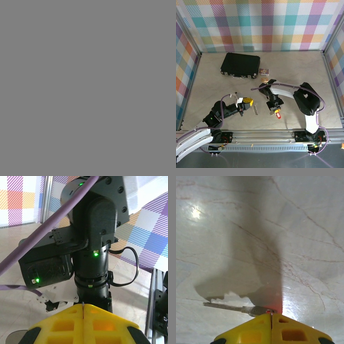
the key at column 226, row 306 along-axis offset from the fingertips: 2.1 cm.
the key at column 226, row 306 lateral side relative to the gripper: Left.
